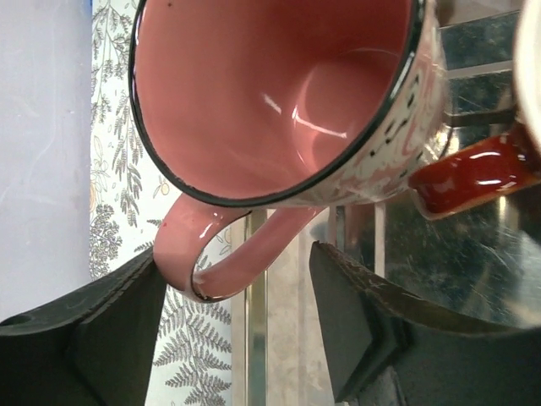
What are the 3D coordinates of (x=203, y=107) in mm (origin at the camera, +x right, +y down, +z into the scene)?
(-27, -37, 142)

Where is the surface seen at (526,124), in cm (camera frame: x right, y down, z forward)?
(6.6, -2.0, 9.8)

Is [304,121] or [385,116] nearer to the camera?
[385,116]

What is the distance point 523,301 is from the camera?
0.540ft

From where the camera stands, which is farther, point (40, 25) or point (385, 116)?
point (40, 25)

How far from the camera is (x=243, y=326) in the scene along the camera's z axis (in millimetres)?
230

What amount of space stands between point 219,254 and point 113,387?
165 mm

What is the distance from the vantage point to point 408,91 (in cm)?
8.5

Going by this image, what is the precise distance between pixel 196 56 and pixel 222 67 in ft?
0.043

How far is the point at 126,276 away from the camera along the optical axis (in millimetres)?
99

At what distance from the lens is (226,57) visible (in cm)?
14.8

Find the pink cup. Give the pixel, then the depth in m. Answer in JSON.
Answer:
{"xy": [279, 92], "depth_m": 0.171}

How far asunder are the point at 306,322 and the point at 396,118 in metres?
0.154

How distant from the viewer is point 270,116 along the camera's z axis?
169mm

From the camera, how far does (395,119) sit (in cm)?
8.8

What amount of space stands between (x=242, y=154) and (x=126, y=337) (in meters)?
0.086

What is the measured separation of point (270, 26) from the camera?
0.503 ft

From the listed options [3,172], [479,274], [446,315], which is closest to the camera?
[446,315]
